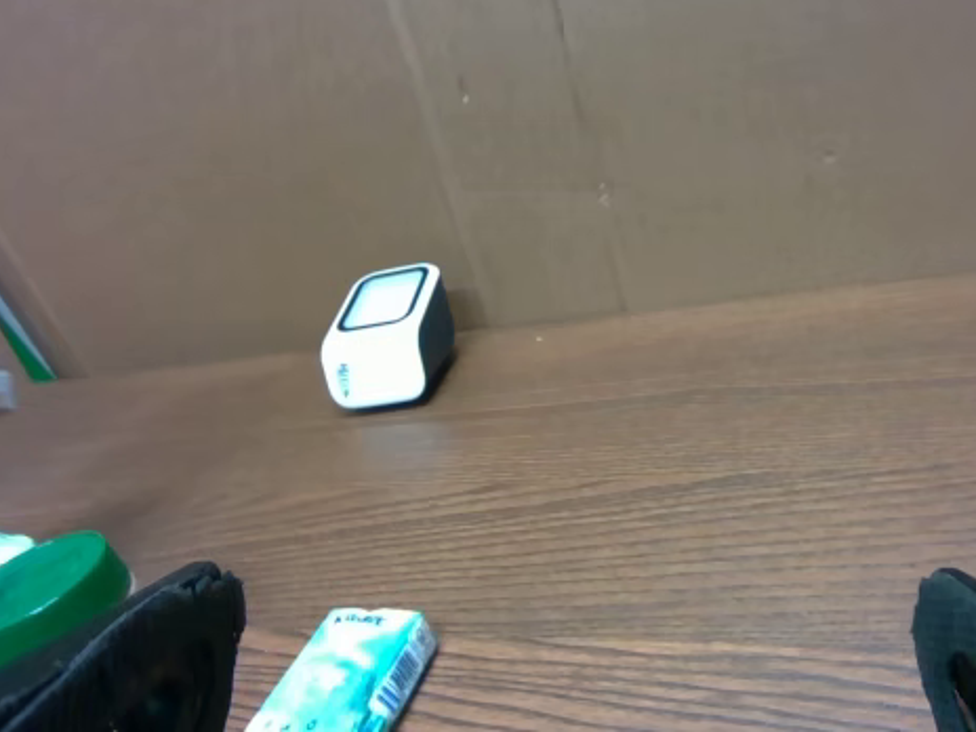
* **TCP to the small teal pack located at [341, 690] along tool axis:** 5.2 inches
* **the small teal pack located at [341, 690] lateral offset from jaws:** 4.2 inches to the left
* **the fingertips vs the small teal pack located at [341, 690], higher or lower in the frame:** higher
